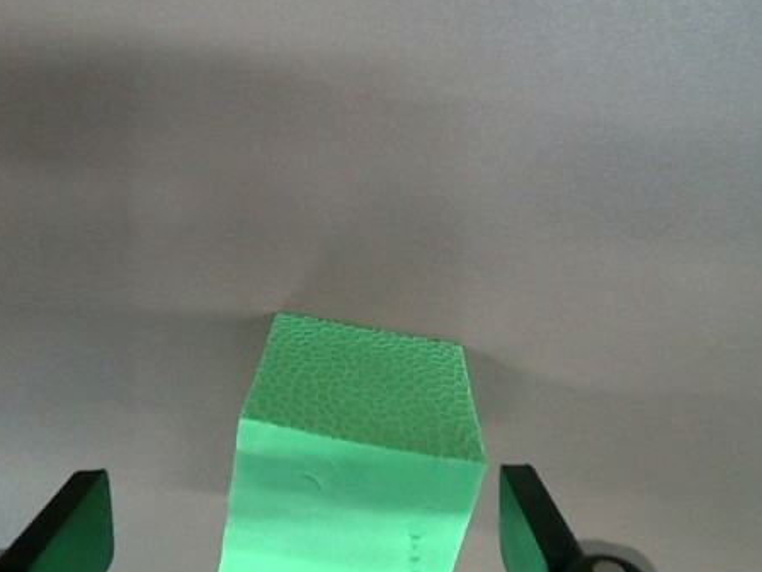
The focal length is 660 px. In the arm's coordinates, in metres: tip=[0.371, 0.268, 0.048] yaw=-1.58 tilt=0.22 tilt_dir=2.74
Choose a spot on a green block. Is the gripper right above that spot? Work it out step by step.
Green block: at (349, 482)
Going straight down, the gripper lands at: (306, 479)
Gap right in the image ≈ 0.011 m
Gap up in the image ≈ 0.003 m
Image right, in the arm's axes = (cos(yaw), sin(yaw)) = (cos(-1.58), sin(-1.58)) = (-0.009, -1.000)
Image up, in the arm's axes = (-sin(yaw), cos(yaw)) = (1.000, -0.009)
Move = gap right × image right + gap up × image up = 0.011 × (-0.009, -1.000) + 0.003 × (1.000, -0.009) = (0.003, -0.011) m
Target = tip + move = (0.371, 0.268) + (0.003, -0.011) = (0.374, 0.257) m
Distance to move = √(0.003² + (-0.011)²) = 0.011 m
Lined up (within 0.02 m)? 0.011 < 0.02, so yes
